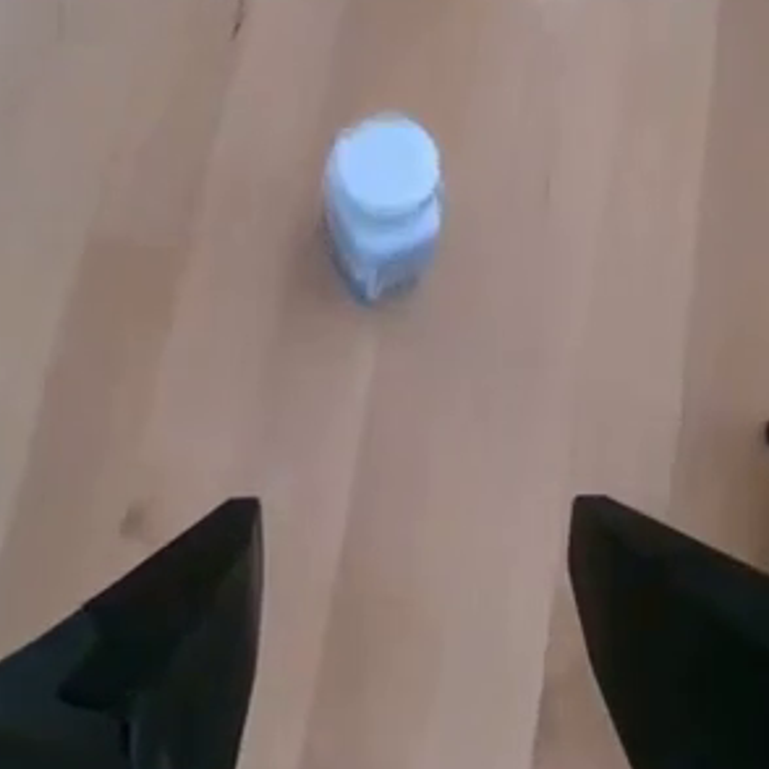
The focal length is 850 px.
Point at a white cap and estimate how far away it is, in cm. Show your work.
Pixel: (383, 158)
Opposite edges: (343, 196), (428, 136)
Apparent span = √((428 − 343)² + (196 − 136)²) = 104 px
Actual span ≈ 4.0 cm
Distance = focal length × actual span / apparent span = 850 × 4.0 / 104 = 32.7 cm
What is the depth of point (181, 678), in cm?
7.1
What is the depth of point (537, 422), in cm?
38.2
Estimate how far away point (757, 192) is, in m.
0.412
